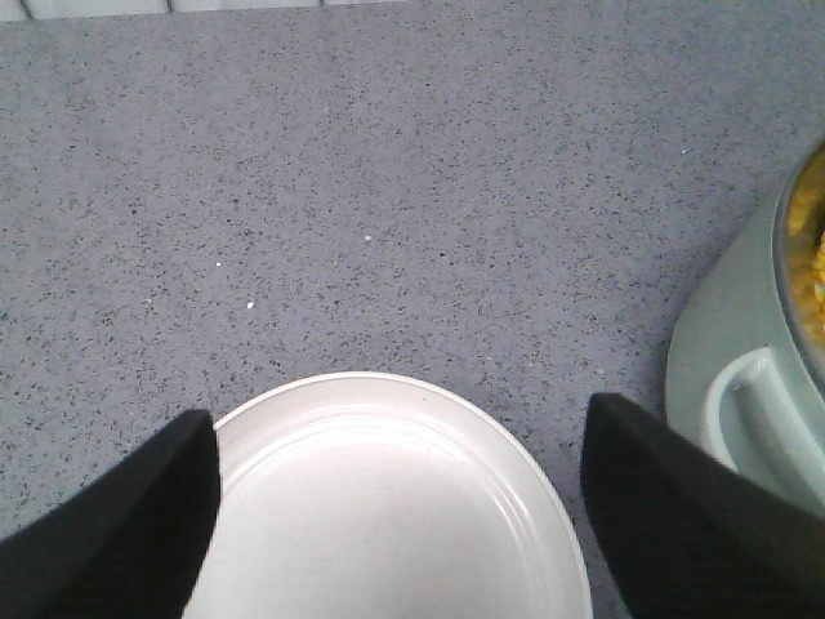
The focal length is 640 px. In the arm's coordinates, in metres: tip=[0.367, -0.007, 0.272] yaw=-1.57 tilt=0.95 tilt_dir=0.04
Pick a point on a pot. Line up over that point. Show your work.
Pot: pixel (745, 357)
Where the gripper would land: (405, 591)
Gap right in the picture ~ 0.117 m
Gap up in the picture ~ 0.057 m
Picture right, in the arm's axes = (cos(yaw), sin(yaw)) = (cos(-1.57), sin(-1.57)) = (0.001, -1.000)
Picture up, in the arm's axes = (-sin(yaw), cos(yaw)) = (1.000, 0.001)
Move = gap right * picture right + gap up * picture up = 0.117 * (0.001, -1.000) + 0.057 * (1.000, 0.001) = (0.057, -0.117) m
Target = tip + move = (0.367, -0.007) + (0.057, -0.117) = (0.424, -0.124) m
Distance to move = sqrt(0.057**2 + (-0.117)**2) = 0.130 m
Already lined up (within 0.02 m)? 0.130 >= 0.02, so no
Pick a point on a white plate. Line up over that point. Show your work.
White plate: pixel (382, 502)
Where the gripper would land: (405, 591)
Gap right in the picture ~ -0.011 m
Gap up in the picture ~ 0.038 m
Picture right, in the arm's axes = (cos(yaw), sin(yaw)) = (cos(-1.57), sin(-1.57)) = (0.001, -1.000)
Picture up, in the arm's axes = (-sin(yaw), cos(yaw)) = (1.000, 0.001)
Move = gap right * picture right + gap up * picture up = -0.011 * (0.001, -1.000) + 0.038 * (1.000, 0.001) = (0.038, 0.011) m
Target = tip + move = (0.367, -0.007) + (0.038, 0.011) = (0.405, 0.004) m
Distance to move = sqrt(0.038**2 + 0.011**2) = 0.040 m
Already lined up (within 0.02 m)? 0.040 >= 0.02, so no
